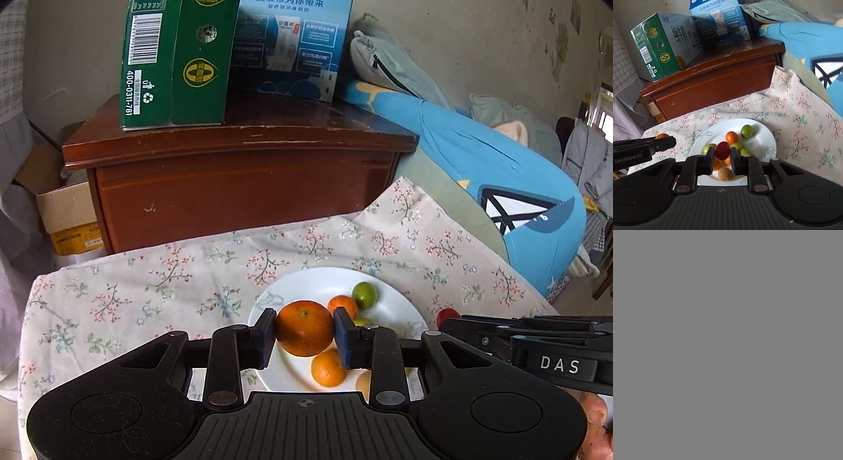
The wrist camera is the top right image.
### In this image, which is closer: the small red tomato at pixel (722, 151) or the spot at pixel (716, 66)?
the small red tomato at pixel (722, 151)

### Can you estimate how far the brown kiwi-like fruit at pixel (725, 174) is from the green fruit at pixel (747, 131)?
~11.2 cm

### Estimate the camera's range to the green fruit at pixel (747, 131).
~30.2 cm

